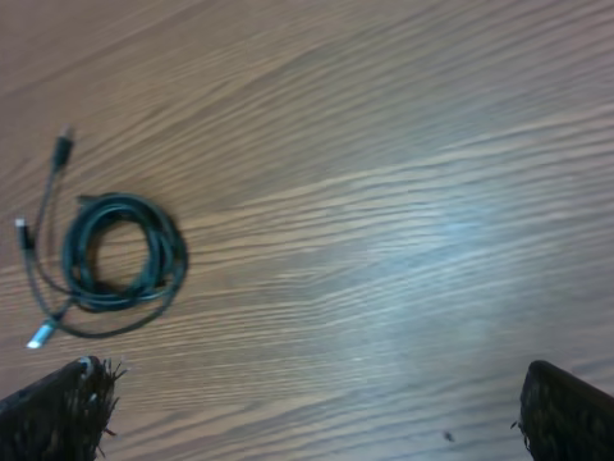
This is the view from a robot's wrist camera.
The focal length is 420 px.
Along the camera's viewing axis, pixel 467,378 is 279 mm out.
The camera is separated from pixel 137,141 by 414 mm.
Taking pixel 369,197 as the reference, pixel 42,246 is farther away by 115 mm.
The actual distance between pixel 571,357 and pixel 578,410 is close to 228 mm.
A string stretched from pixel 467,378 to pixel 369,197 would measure 147 mm.
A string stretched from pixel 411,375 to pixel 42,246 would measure 387 mm.
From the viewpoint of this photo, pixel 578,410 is 73 mm away.
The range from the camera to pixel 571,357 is 259 mm.
